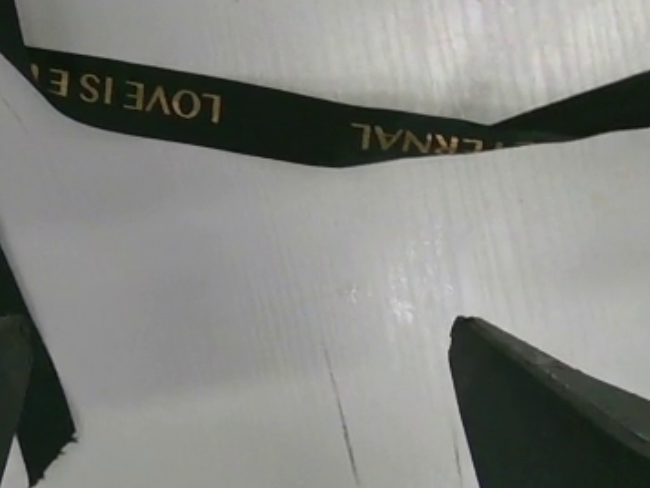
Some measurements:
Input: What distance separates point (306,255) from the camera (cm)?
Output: around 25.7 cm
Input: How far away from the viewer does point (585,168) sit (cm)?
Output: around 25.4 cm
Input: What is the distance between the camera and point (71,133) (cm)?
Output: around 24.3 cm
